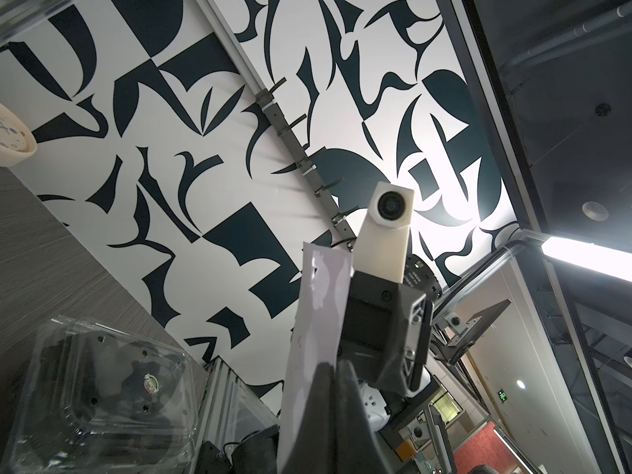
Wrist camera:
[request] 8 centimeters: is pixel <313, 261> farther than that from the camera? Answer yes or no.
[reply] Yes
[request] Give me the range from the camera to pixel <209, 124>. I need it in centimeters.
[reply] Around 58.9 centimeters
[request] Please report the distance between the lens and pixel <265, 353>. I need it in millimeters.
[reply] Around 726 millimeters
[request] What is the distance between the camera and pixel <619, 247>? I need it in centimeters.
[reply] Around 57.4 centimeters
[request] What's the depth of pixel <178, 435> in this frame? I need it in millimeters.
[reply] Around 368 millimeters
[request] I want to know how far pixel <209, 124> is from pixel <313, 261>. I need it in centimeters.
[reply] Around 59.5 centimeters
